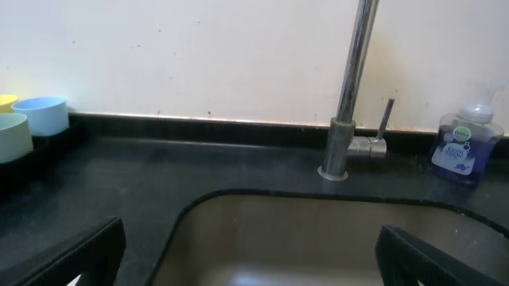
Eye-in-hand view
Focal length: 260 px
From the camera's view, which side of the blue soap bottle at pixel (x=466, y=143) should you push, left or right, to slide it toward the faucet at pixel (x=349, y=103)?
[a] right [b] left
[a]
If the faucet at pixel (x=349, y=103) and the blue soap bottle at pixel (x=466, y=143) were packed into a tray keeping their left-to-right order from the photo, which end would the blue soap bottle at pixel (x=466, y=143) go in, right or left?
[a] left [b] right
[b]
